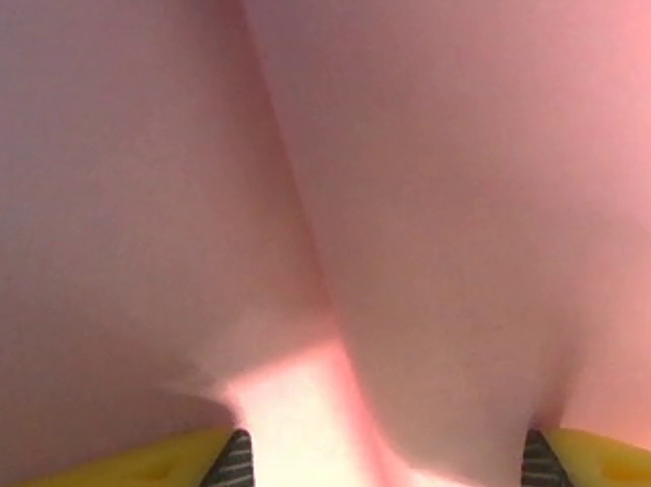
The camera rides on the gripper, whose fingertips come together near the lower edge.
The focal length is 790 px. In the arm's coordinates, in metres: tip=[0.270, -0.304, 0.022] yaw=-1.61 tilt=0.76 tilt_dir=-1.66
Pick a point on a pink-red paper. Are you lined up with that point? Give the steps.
Pink-red paper: at (23, 246)
Where the gripper would land if it went straight down: (324, 415)
Error right in the picture ≈ -0.030 m
Error up in the picture ≈ 0.039 m
Picture right, in the arm's axes = (cos(yaw), sin(yaw)) = (cos(-1.61), sin(-1.61)) = (-0.039, -0.999)
Picture up, in the arm's axes = (-sin(yaw), cos(yaw)) = (0.999, -0.039)
Move = error right · picture right + error up · picture up = -0.030 · (-0.039, -0.999) + 0.039 · (0.999, -0.039) = (0.040, 0.028) m
Target = tip + move = (0.270, -0.304) + (0.040, 0.028) = (0.310, -0.276) m
Distance to move = √(0.040² + 0.028²) = 0.049 m
Lined up (within 0.02 m)? 0.049 ≥ 0.02, so no
